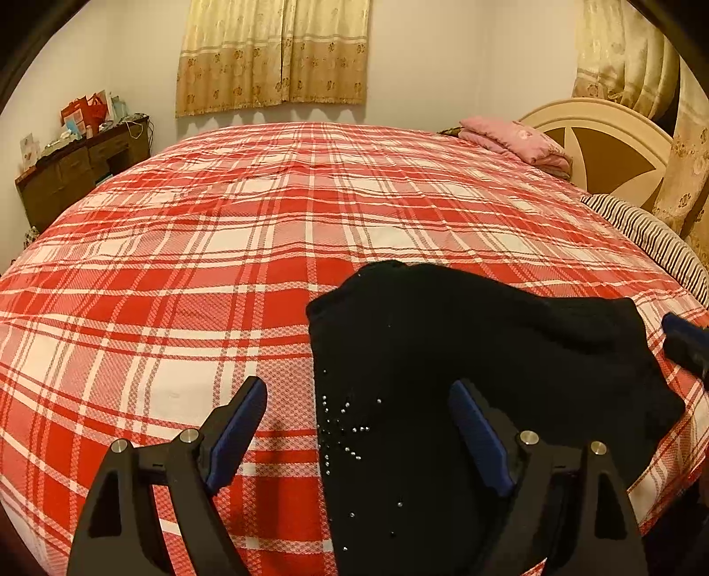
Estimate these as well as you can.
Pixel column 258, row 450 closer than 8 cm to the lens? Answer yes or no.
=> no
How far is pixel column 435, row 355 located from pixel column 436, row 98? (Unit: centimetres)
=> 236.0
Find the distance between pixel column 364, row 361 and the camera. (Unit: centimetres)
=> 13.4
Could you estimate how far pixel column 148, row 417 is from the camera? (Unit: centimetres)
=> 11.0
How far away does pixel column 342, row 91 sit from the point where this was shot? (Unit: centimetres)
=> 155.8
